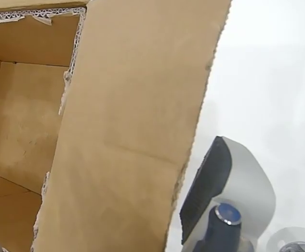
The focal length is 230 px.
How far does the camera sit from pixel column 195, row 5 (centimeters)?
Around 12.8 centimeters
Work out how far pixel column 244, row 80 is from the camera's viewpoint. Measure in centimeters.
Around 30.4 centimeters
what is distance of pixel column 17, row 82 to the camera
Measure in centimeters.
Around 39.2 centimeters
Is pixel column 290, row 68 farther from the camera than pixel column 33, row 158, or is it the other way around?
Pixel column 33, row 158
